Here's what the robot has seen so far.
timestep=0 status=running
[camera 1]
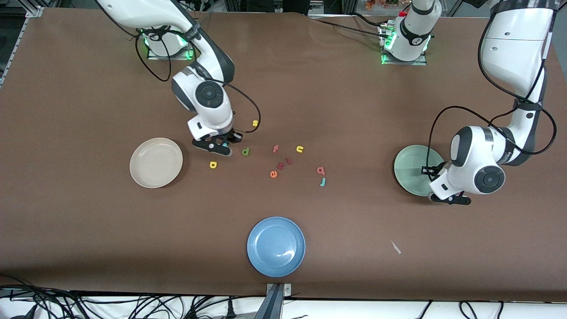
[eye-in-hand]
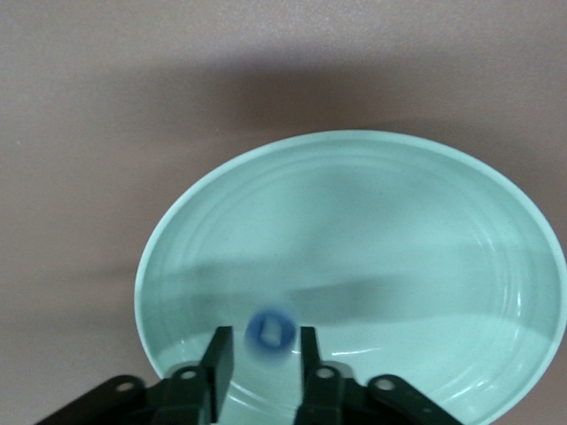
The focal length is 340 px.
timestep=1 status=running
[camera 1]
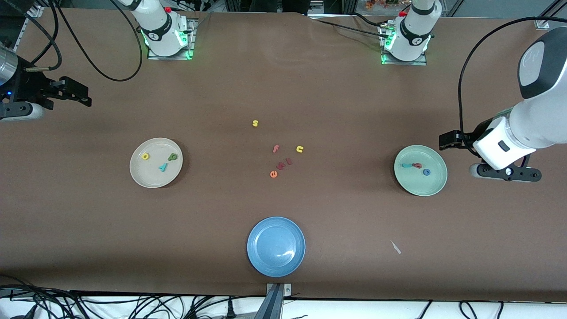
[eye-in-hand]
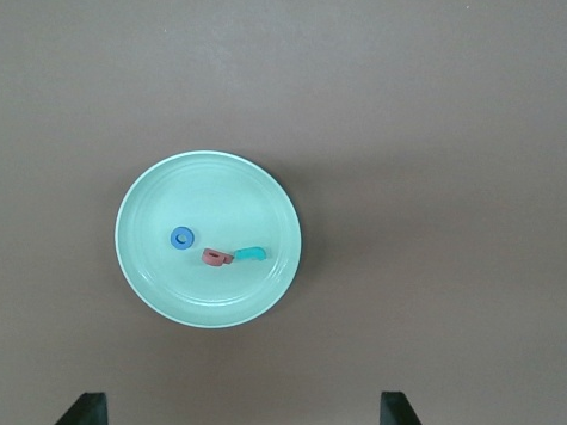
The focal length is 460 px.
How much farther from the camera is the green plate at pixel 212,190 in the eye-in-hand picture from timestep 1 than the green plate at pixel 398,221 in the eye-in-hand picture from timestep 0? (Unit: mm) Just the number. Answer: 344
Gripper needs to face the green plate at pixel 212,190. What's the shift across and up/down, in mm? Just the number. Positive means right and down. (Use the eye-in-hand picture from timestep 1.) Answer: (-58, -72)
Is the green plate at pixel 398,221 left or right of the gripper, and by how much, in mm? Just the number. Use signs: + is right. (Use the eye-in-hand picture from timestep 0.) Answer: +61
